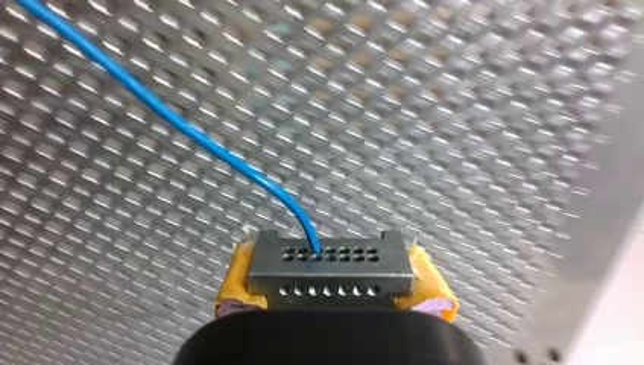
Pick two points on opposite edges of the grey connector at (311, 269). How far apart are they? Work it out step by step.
Actual size: about 4.0 cm
Opposite edges: (248, 269), (410, 269)
Size in the image = 410 - 248 = 162 px
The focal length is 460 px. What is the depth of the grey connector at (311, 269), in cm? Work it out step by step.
Distance from the camera = focal length * actual size / size in the image = 460 * 4.0 / 162 = 11.4 cm
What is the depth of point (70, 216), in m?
0.301
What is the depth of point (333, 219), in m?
0.309
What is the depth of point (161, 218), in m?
0.304
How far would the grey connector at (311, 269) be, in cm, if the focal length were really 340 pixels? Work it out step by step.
Distance from the camera = focal length * actual size / size in the image = 340 * 4.0 / 162 = 8.4 cm
